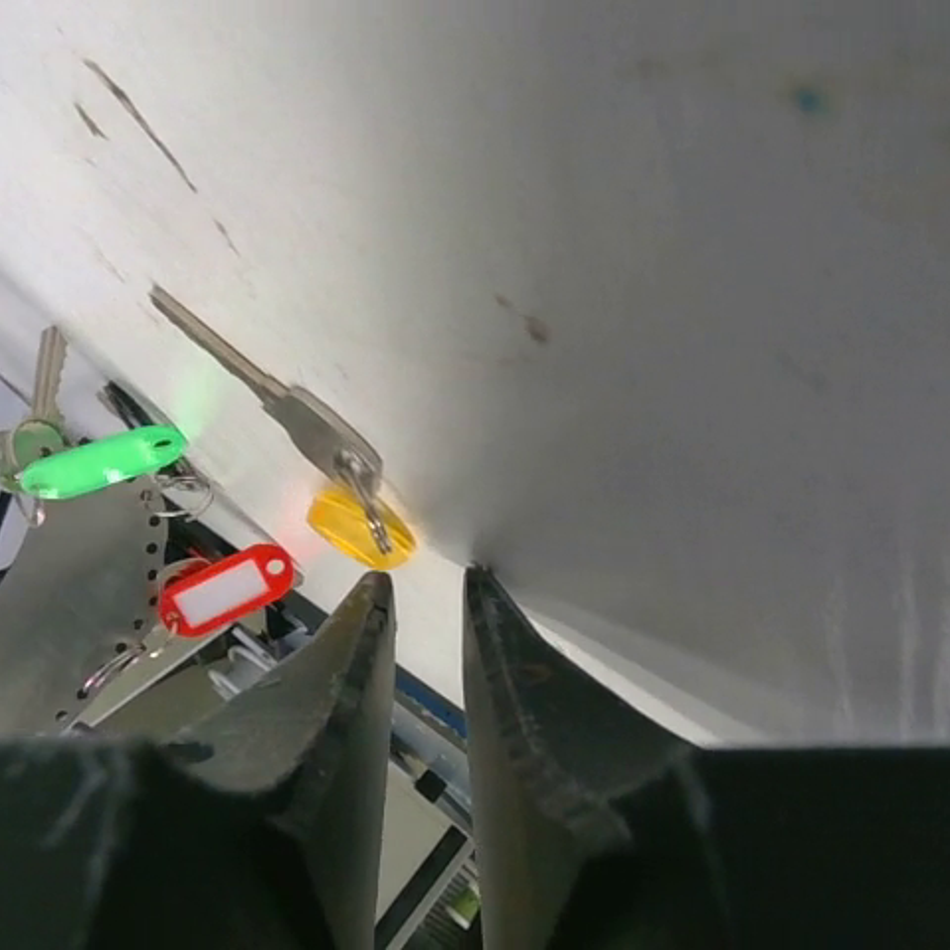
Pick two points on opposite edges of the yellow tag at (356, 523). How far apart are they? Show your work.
Physical size ~ 2.4 cm
Edges: (316, 497), (409, 559)
Size in the image = sqrt((409 - 316)**2 + (559 - 497)**2) = 112 px
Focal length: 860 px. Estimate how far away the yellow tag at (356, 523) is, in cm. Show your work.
Depth = focal length * physical size / size in the image = 860 * 2.4 / 112 = 18.4 cm
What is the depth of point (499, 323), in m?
0.08
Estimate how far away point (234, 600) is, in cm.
29.5
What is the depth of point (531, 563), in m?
0.12
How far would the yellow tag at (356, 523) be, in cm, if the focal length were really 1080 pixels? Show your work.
Depth = focal length * physical size / size in the image = 1080 * 2.4 / 112 = 23.1 cm
